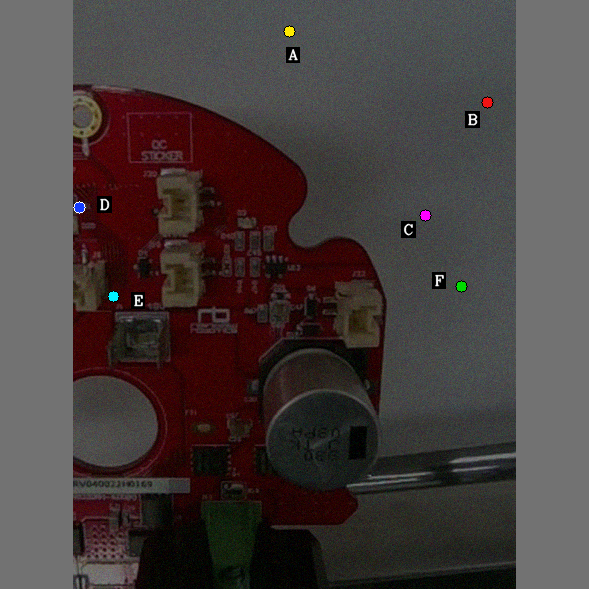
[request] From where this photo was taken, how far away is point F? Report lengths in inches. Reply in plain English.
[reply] Measured from the camera, point F is 6.0 in away.
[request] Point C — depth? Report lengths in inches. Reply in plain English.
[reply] Point C appears at a camera distance of 5.7 in.
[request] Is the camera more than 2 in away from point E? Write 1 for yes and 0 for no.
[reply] 1
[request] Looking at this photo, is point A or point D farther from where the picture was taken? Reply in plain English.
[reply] Comparing how far point A and point D are from the camera, the farther is point A.
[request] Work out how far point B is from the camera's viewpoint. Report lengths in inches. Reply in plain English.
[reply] Point B has a depth from the camera of 5.4 in.
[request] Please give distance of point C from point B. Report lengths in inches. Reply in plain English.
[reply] From point C to point B it is 1.1 in.
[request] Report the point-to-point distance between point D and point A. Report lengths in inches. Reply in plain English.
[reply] The direct distance between point D and point A works out to 2.4 in.
